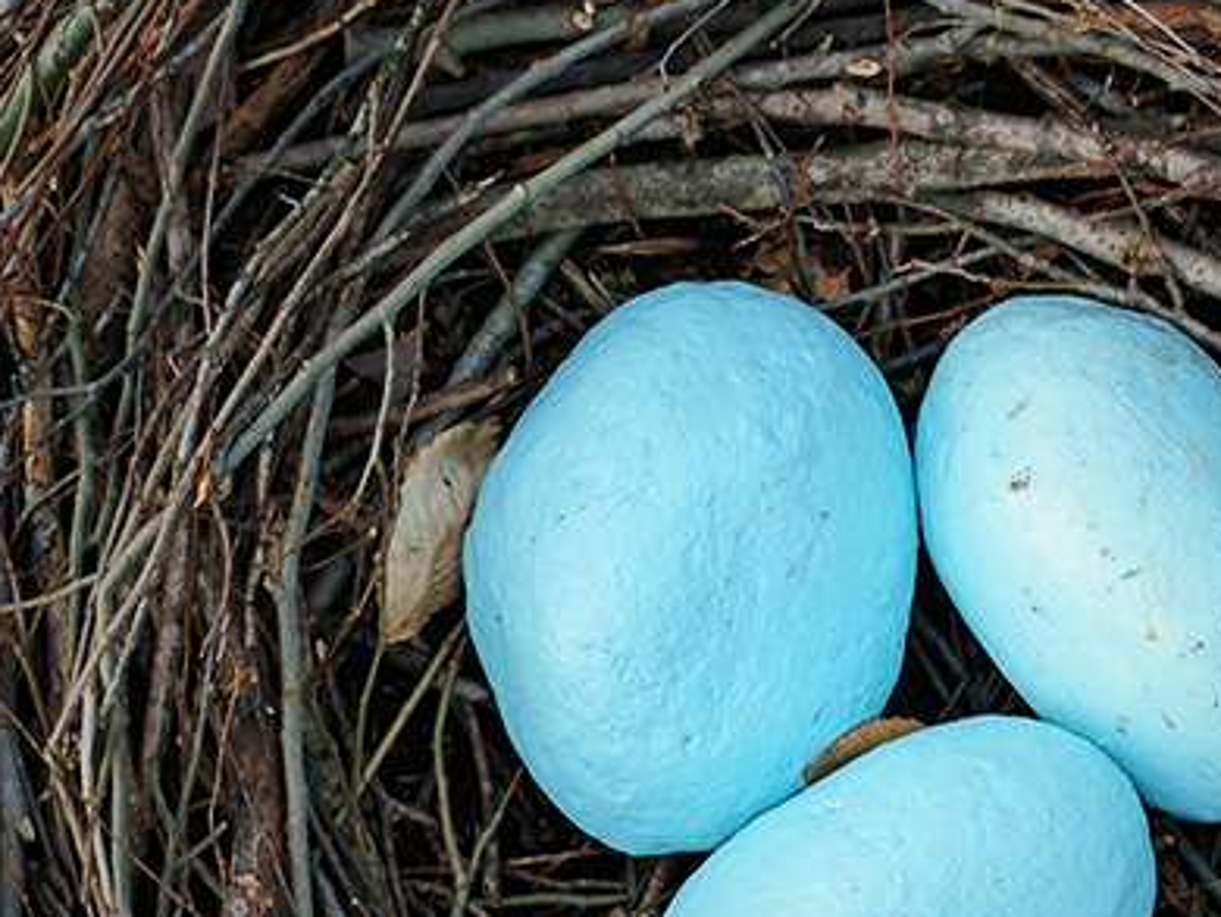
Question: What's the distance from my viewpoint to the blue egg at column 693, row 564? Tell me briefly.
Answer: About 73.0 centimetres.

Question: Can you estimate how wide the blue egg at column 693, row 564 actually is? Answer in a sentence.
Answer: I'd put it at 10.0 centimetres.

